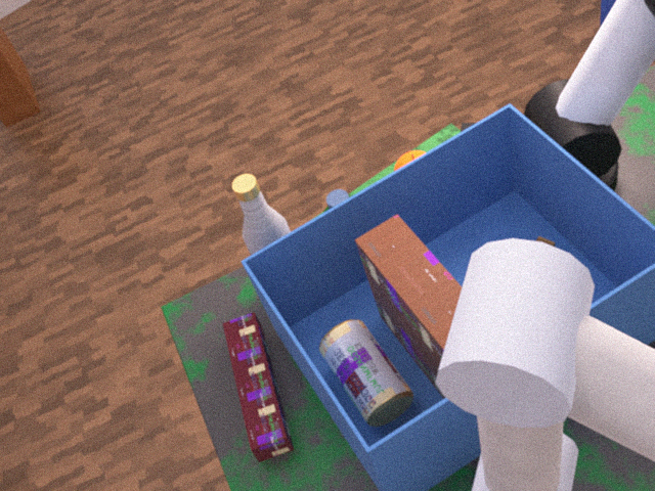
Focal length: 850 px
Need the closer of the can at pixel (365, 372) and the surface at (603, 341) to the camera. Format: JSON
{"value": "surface at (603, 341)"}
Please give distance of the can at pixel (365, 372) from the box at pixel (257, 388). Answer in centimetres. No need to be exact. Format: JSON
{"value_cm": 15}
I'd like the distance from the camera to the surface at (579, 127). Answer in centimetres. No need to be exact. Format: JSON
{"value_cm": 108}
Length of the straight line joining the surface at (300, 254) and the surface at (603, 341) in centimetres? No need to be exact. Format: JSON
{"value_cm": 55}
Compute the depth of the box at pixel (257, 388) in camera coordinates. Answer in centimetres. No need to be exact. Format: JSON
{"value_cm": 107}
